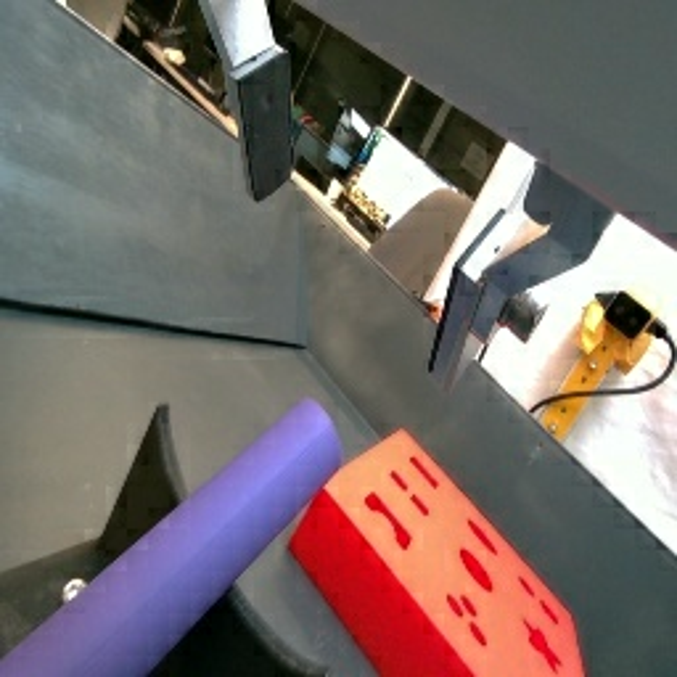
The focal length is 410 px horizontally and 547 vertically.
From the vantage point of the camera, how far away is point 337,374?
621mm

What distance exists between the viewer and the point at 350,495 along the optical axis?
0.312 meters

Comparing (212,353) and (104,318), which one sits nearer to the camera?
(104,318)

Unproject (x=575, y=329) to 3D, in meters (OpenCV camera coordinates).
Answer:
(0.355, -0.010, 0.596)

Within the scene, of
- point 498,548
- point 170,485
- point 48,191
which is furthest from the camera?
point 498,548

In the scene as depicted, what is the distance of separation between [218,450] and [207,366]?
0.329 feet

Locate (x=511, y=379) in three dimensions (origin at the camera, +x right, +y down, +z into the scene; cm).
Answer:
(27.1, 4.6, 61.6)

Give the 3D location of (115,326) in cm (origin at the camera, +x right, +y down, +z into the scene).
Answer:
(-19.2, -0.8, 36.6)

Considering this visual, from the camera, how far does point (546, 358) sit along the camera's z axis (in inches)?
23.73

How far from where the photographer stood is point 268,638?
16.6cm

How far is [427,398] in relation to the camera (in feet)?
1.880

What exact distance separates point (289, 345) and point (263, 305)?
72 millimetres

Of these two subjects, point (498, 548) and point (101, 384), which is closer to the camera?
point (101, 384)

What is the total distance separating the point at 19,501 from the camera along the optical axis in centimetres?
20.8

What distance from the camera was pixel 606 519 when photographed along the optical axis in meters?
0.477

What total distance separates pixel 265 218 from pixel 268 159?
44.6 centimetres

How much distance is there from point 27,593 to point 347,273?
0.520 metres

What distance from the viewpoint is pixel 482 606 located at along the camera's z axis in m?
0.323

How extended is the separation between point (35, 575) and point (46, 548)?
19 mm

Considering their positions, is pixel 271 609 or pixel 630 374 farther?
pixel 630 374

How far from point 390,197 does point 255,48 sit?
2784 mm

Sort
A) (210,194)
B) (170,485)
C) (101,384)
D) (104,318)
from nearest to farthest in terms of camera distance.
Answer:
(170,485), (101,384), (104,318), (210,194)

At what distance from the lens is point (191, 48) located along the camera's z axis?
13.207 ft
